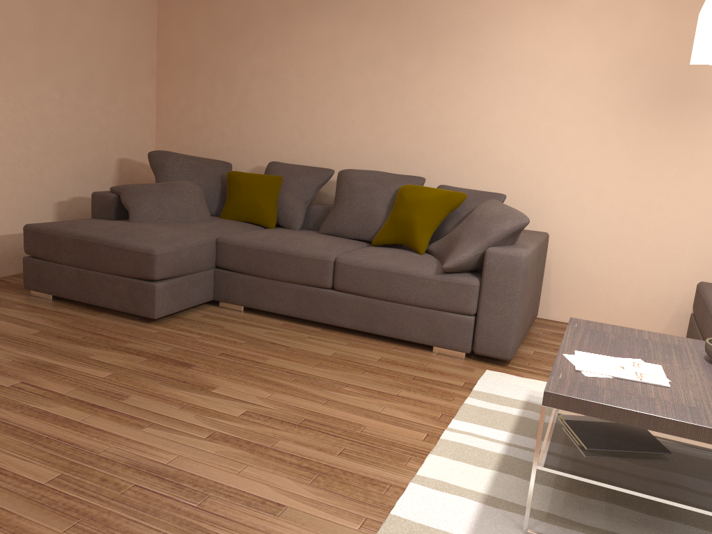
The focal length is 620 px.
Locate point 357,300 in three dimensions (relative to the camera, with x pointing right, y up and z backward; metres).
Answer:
(0.01, -0.23, -4.27)

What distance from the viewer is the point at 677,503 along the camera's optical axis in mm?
2043

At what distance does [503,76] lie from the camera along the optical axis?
5.04 metres

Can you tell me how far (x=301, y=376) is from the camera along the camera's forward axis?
355 cm

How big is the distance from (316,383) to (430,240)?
1.76m

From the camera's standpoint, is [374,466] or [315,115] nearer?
[374,466]

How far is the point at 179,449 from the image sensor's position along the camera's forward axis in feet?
8.68

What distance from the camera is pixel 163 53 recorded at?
6.33 meters

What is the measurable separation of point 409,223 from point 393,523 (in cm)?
261

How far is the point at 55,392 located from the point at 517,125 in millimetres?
3883

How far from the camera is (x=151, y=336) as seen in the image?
13.1ft

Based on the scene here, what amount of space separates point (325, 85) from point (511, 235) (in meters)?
2.61

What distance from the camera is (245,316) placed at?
4593 mm

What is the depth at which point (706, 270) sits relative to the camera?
468 centimetres

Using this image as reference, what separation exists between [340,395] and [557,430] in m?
1.23

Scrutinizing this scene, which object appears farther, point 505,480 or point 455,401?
point 455,401

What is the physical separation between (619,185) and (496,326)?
1.80 metres

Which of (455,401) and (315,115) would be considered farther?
(315,115)

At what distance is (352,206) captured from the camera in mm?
4984

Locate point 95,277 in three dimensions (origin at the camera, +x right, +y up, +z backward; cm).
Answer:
(-183, -7, -434)

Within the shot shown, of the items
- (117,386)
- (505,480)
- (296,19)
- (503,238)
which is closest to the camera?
(505,480)

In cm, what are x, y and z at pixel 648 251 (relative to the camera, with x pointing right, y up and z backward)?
(228, 12, -482)

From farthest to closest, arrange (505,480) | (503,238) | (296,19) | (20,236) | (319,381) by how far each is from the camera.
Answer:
(296,19), (20,236), (503,238), (319,381), (505,480)
